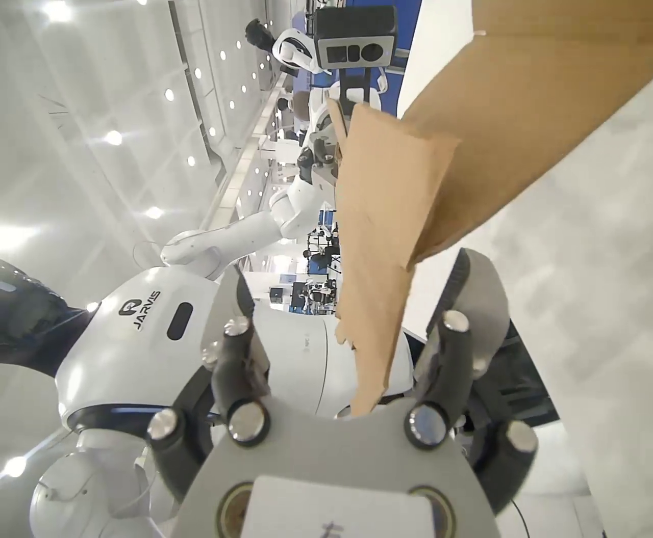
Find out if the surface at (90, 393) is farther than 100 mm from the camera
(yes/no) Yes
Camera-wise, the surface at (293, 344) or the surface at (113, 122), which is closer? The surface at (293, 344)
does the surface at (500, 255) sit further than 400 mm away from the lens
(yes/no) No
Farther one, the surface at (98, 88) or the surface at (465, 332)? The surface at (98, 88)
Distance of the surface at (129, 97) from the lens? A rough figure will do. ~3327 mm
